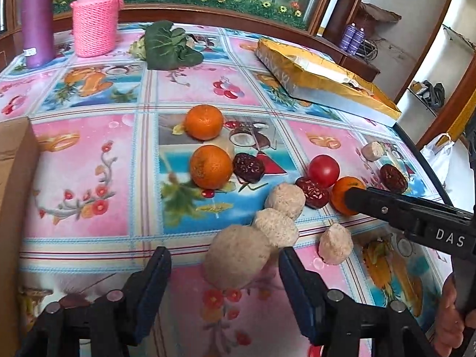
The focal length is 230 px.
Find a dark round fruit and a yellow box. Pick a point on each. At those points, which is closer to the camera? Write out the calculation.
Dark round fruit: pixel (249, 169), depth: about 17.0 cm
Yellow box: pixel (304, 85), depth: about 27.6 cm
Compare the depths: 17.0 < 27.6
Closer: dark round fruit
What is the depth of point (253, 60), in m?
0.374
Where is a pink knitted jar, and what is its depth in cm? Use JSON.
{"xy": [94, 18], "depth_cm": 22.1}
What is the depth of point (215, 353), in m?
0.099
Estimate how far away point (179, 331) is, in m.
0.103
